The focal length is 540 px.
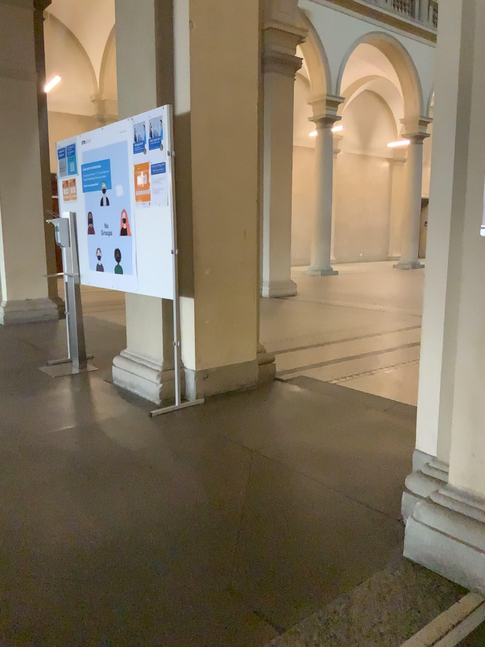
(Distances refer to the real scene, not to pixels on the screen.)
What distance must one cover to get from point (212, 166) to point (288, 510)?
2316 millimetres

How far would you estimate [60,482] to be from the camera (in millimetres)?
2521

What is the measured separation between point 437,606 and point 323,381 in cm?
252

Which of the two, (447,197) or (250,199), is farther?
(250,199)

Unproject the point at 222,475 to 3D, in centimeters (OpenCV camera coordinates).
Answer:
(-9, 77, 261)

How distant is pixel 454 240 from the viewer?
2115 millimetres

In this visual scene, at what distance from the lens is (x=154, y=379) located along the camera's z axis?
380 centimetres

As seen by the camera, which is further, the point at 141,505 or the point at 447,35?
the point at 141,505

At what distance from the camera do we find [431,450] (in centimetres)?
210

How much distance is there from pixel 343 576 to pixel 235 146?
2809 millimetres

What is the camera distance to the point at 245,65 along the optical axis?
3.66 metres

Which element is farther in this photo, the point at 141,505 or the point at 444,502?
the point at 141,505

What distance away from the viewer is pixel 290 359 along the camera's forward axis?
4828 millimetres

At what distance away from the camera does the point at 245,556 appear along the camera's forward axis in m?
1.95

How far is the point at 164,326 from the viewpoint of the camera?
3.65 meters

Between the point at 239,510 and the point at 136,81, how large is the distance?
2.94m

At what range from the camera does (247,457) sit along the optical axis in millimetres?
2814

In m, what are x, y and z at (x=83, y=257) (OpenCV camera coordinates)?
(-1.29, -0.48, 4.38)

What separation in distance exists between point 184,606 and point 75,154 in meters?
3.66

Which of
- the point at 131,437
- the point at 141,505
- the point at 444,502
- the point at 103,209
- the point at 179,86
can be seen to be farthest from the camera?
the point at 103,209

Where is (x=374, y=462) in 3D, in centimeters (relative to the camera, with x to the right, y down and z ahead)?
(67, 74, 274)

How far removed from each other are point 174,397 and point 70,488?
4.06 feet

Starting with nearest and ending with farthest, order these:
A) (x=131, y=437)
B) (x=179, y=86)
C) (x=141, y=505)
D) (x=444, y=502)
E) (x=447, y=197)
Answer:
(x=444, y=502), (x=447, y=197), (x=141, y=505), (x=131, y=437), (x=179, y=86)
